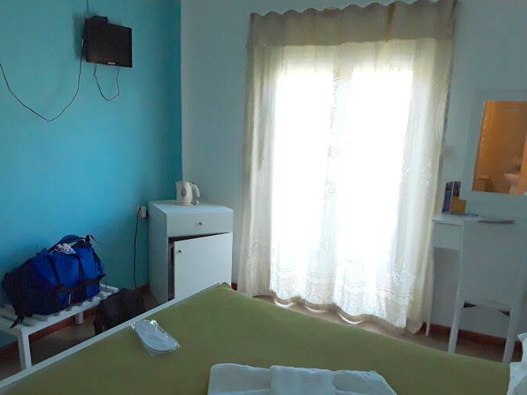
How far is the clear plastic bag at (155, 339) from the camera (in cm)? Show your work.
Opposite edges: (141, 319), (168, 353)
Actual size ≈ 16.5 cm
Size in the image = √((168 - 141)² + (353 - 319)²) = 43 px
Focal length ≈ 440 px
Distance from the camera = focal length · actual size / size in the image = 440 · 16.5 / 43 = 168.8 cm
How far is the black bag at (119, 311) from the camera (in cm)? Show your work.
Opposite edges: (93, 322), (143, 298)
Actual size ≈ 32.9 cm
Size in the image = √((143 - 93)² + (322 - 298)²) = 55 px
Distance from the camera = focal length · actual size / size in the image = 440 · 32.9 / 55 = 263.2 cm
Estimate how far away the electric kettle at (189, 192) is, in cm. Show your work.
Opposite edges: (187, 180), (187, 205)
Actual size ≈ 18.5 cm
Size in the image = 205 - 180 = 25 px
Distance from the camera = focal length · actual size / size in the image = 440 · 18.5 / 25 = 325.6 cm
